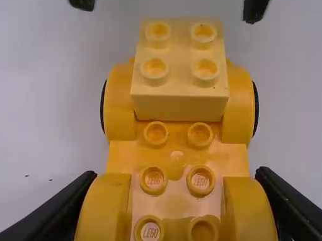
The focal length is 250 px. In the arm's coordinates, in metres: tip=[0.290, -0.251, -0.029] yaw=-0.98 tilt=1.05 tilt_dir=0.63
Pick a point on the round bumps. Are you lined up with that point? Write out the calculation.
Round bumps: pixel (201, 181)
Spot straight below the gripper: (176, 183)
Error right in the picture ≈ 0.010 m
Error up in the picture ≈ -0.002 m
Picture right, in the arm's axes = (cos(yaw), sin(yaw)) = (cos(-0.98), sin(-0.98)) = (0.557, -0.830)
Picture up, in the arm's axes = (-sin(yaw), cos(yaw)) = (0.830, 0.557)
Move = error right × picture right + error up × picture up = 0.010 × (0.557, -0.830) + (-0.002) × (0.830, 0.557) = (0.004, -0.009) m
Goal = tip + move = (0.290, -0.251) + (0.004, -0.009) = (0.294, -0.260) m
Distance to move = √(0.004² + (-0.009)²) = 0.010 m
Lined up (within 0.02 m)? 0.010 < 0.02, so yes
